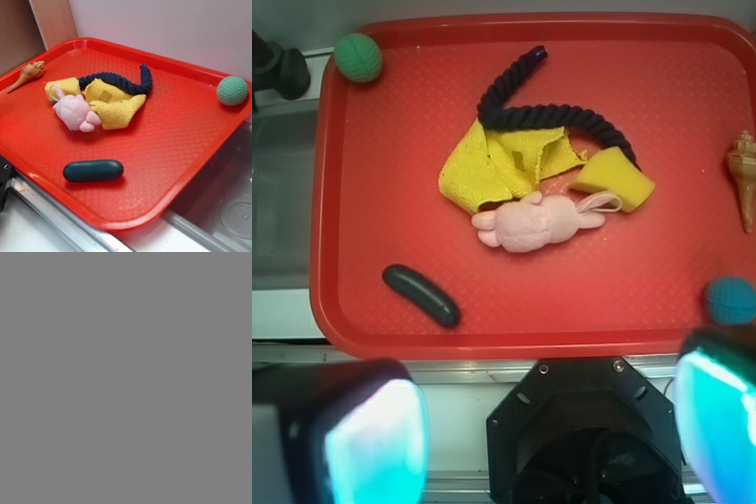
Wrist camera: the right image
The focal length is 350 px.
| gripper opening for the green ball located at (358, 57) | 4 cm |
| distance camera to the pink plush located at (534, 224) | 25 cm |
